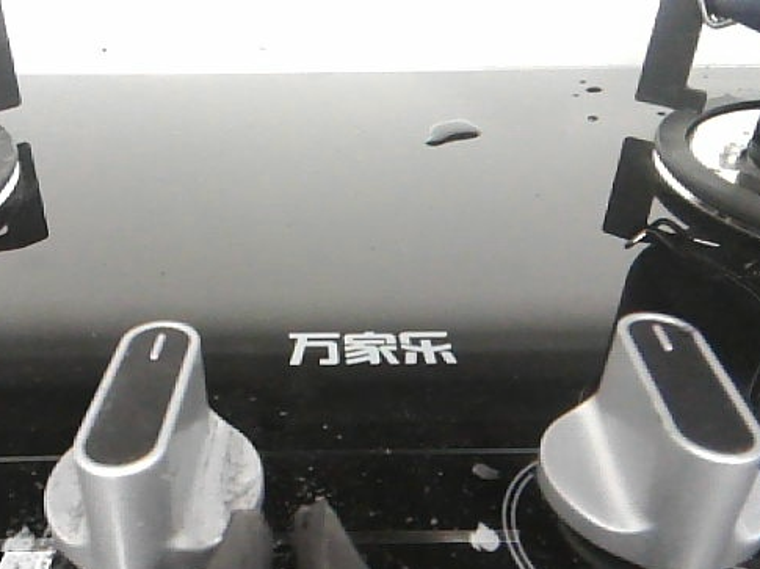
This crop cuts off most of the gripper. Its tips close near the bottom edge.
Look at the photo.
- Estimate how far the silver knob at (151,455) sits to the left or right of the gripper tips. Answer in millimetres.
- left by 21 millimetres
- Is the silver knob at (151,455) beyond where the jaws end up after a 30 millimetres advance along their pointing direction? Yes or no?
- no
